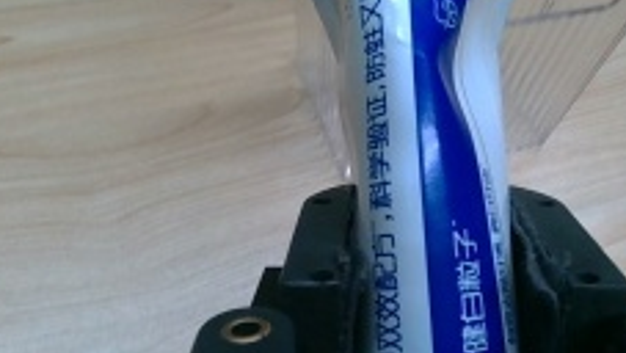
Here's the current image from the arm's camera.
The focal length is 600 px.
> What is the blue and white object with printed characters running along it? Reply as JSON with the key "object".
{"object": "toothpaste tube"}
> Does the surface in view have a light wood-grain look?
Yes, the surface has a light wood-grain look.
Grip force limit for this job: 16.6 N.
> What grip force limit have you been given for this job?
The grip force limit is 16.6 N.
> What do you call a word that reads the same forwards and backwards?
A word that reads the same forwards and backwards is called a palindrome.
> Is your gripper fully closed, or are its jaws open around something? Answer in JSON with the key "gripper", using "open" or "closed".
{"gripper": "open"}
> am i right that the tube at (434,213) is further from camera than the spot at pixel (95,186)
no
